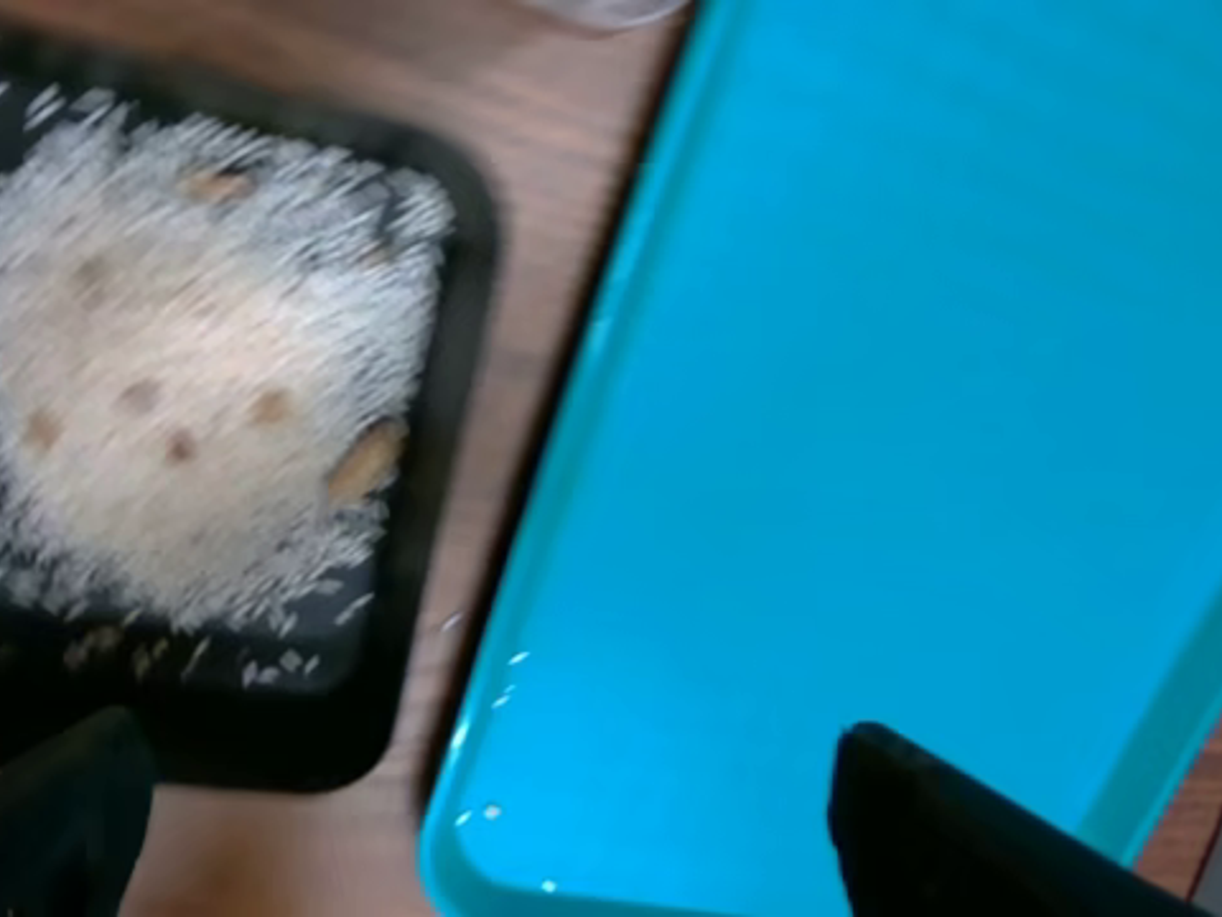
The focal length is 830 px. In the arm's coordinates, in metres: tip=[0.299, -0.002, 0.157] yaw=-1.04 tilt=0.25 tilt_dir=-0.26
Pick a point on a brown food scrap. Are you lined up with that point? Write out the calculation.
Brown food scrap: at (365, 469)
Spot straight below the gripper: (395, 424)
Offset right in the image ≈ -0.010 m
Offset up in the image ≈ -0.013 m
Image right, in the arm's axes = (cos(yaw), sin(yaw)) = (cos(-1.04), sin(-1.04)) = (0.506, -0.862)
Image up, in the arm's axes = (-sin(yaw), cos(yaw)) = (0.862, 0.506)
Move = offset right * image right + offset up * image up = -0.010 * (0.506, -0.862) + (-0.013) * (0.862, 0.506) = (-0.016, 0.002) m
Target = tip + move = (0.299, -0.002) + (-0.016, 0.002) = (0.283, 0.000) m
Length of the move = sqrt((-0.016)^2 + 0.002^2) = 0.016 m
Lined up (within 0.02 m)? 0.016 < 0.02, so yes
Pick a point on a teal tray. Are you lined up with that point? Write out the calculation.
Teal tray: at (917, 508)
Spot straight below the gripper: (395, 424)
Offset right in the image ≈ 0.182 m
Offset up in the image ≈ -0.035 m
Image right, in the arm's axes = (cos(yaw), sin(yaw)) = (cos(-1.04), sin(-1.04)) = (0.506, -0.862)
Image up, in the arm's axes = (-sin(yaw), cos(yaw)) = (0.862, 0.506)
Move = offset right * image right + offset up * image up = 0.182 * (0.506, -0.862) + (-0.035) * (0.862, 0.506) = (0.062, -0.175) m
Target = tip + move = (0.299, -0.002) + (0.062, -0.175) = (0.361, -0.177) m
Length of the move = sqrt(0.062^2 + (-0.175)^2) = 0.186 m
Lined up (within 0.02 m)? 0.186 >= 0.02, so no
